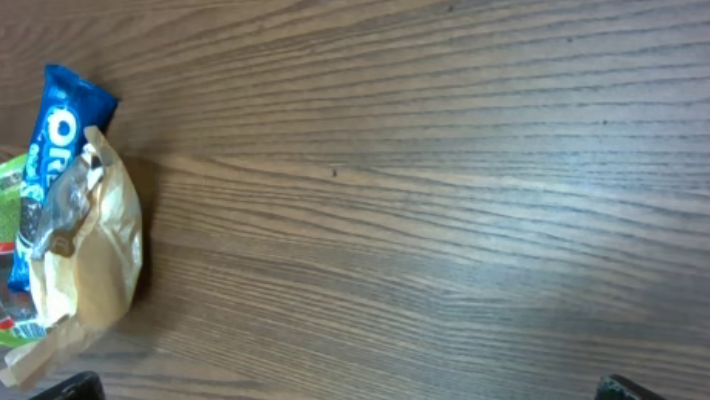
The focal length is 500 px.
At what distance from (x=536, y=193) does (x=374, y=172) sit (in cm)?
10.4

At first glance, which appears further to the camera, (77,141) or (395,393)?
(77,141)

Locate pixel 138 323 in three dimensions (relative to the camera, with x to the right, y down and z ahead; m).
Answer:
(-0.185, 0.105, 0.418)

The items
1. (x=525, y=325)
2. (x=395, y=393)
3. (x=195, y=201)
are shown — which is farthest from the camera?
(x=195, y=201)

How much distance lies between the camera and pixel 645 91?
0.909 ft

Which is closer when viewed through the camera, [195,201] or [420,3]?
[420,3]

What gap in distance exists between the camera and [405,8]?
0.338 meters

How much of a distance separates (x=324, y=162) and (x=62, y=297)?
20.7 centimetres

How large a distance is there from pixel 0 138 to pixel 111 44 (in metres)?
0.177

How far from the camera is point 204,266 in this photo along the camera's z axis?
0.393m

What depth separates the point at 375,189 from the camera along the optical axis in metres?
0.338

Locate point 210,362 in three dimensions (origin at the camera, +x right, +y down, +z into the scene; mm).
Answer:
(-113, 127, 385)

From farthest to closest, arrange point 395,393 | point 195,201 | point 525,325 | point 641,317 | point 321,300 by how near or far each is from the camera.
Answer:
1. point 195,201
2. point 321,300
3. point 395,393
4. point 525,325
5. point 641,317

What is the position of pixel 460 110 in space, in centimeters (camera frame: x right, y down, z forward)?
(6.6, -5.6, 31.8)

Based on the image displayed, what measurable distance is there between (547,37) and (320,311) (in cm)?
22.7

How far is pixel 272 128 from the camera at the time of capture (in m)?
0.374

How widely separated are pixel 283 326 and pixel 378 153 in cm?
14.2

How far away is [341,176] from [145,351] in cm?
23.0

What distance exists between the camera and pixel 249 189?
38.0cm

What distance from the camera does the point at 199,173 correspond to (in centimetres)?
40.0

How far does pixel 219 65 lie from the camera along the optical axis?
0.399m

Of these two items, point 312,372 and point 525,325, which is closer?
point 525,325

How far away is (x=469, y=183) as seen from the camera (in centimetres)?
31.3
